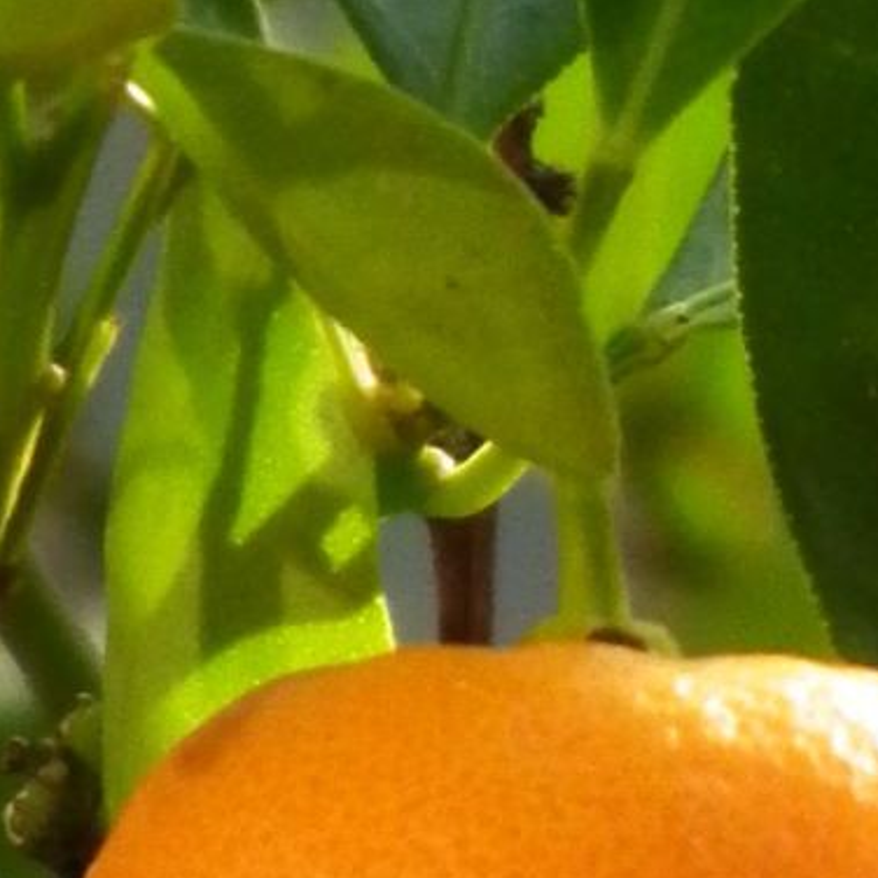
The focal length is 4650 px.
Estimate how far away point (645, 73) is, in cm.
18.3
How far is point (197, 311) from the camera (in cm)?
18.8
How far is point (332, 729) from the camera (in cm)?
17.1
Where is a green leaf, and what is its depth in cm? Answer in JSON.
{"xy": [230, 498], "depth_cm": 18.9}
